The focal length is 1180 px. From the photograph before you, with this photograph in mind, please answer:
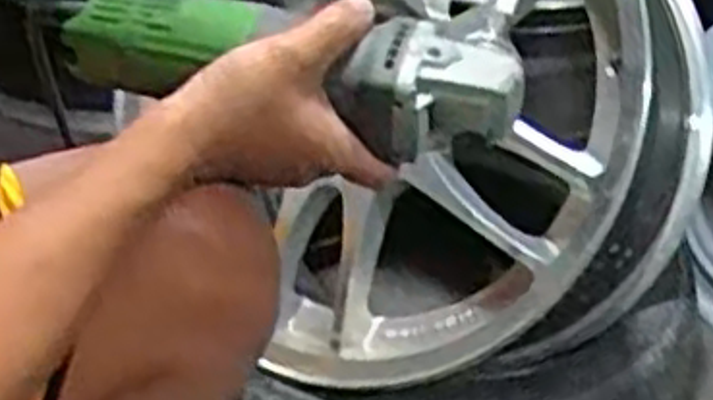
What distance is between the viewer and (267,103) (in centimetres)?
61.5

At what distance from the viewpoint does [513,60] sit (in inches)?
25.45

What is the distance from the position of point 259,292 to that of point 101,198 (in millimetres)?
130

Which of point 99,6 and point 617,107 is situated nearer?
point 99,6

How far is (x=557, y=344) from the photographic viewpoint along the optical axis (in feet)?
3.311

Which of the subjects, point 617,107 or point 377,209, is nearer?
point 617,107

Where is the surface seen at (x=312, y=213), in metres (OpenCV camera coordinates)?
(-0.034, 0.011, 0.953)

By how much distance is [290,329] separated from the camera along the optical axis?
0.966m

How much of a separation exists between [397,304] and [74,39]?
429mm

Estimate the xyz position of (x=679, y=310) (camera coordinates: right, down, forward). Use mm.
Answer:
(286, 98, 1021)

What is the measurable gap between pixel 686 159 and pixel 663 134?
0.036 m

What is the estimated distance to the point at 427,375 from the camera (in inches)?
34.01

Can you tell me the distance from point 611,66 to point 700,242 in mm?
333

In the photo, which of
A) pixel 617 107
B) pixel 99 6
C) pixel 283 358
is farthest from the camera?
pixel 283 358

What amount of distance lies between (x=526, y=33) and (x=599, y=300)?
0.462m

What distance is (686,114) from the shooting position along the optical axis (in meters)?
0.966

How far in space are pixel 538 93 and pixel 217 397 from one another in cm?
87.2

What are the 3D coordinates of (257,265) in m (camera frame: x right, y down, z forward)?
(-0.053, 0.036, 0.658)

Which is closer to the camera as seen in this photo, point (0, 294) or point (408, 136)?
point (0, 294)

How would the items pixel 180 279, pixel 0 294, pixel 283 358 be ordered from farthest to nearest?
pixel 283 358 → pixel 180 279 → pixel 0 294

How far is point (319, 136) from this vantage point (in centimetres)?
63.7

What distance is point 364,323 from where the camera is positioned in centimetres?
92.1

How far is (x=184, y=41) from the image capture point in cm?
64.8
